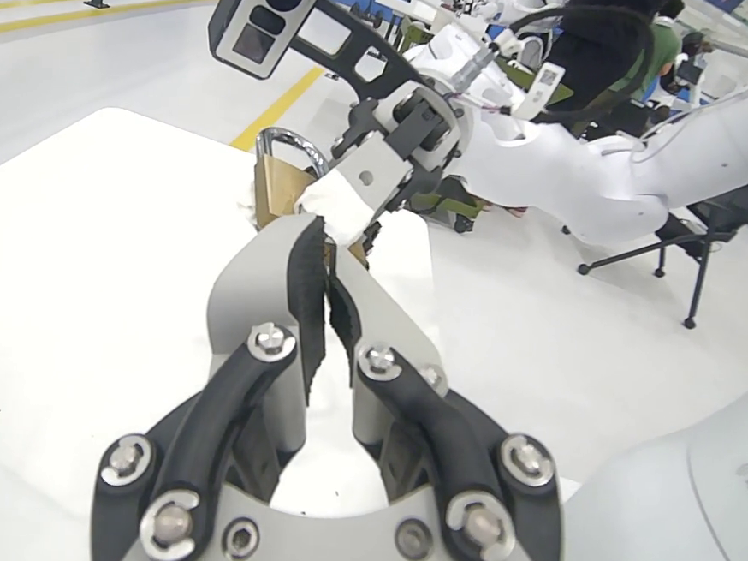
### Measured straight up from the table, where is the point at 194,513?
273 mm

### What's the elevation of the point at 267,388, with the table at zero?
272 mm

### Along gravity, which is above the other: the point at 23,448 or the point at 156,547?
The point at 156,547

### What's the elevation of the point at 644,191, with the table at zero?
243 mm

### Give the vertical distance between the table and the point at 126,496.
263 mm

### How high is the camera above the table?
344 mm

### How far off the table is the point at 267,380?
273 mm

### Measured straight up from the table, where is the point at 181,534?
274 mm

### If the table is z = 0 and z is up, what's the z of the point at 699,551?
128 mm

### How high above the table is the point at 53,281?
0 mm

